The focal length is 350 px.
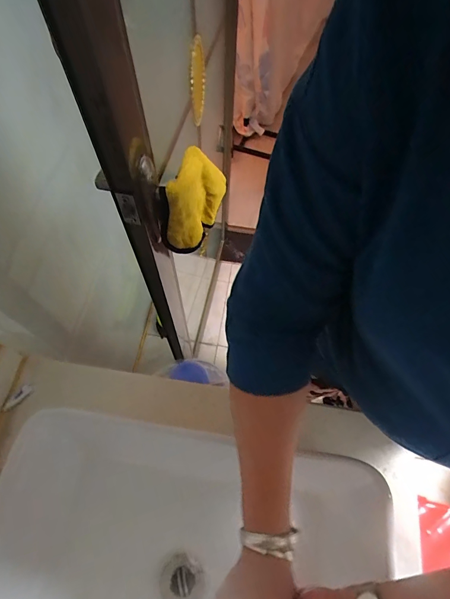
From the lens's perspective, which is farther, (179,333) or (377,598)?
(179,333)

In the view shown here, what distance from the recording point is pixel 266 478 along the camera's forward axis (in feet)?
1.195

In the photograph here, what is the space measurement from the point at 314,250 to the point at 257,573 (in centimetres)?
30.5

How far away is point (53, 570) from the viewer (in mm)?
416

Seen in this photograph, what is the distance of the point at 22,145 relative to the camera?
1.780 ft

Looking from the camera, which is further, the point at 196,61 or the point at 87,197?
the point at 87,197

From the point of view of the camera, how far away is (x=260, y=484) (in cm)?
36.2

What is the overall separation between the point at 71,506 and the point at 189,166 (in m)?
0.463

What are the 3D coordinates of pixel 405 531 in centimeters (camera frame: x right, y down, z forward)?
(25.0, 32.1, 48.7)

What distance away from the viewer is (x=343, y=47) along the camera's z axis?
0.611 feet

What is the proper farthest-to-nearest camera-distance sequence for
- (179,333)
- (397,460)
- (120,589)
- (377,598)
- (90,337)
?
(179,333)
(90,337)
(397,460)
(120,589)
(377,598)

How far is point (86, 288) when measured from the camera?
102.4cm

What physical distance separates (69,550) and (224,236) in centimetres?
109.3

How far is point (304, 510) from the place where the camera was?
17.70 inches

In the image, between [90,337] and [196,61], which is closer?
[196,61]

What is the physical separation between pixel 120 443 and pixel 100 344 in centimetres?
74.1

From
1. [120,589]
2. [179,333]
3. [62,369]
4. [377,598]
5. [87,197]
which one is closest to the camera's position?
[377,598]

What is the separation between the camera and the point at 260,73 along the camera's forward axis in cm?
118.2

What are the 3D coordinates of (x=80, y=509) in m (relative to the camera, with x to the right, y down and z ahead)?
(-0.184, 0.268, 0.449)

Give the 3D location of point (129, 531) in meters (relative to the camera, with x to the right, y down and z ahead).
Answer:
(-0.124, 0.302, 0.458)

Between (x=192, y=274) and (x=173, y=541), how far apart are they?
936 mm

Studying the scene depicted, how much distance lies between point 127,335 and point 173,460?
0.801 m

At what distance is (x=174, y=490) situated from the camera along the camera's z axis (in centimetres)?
48.7
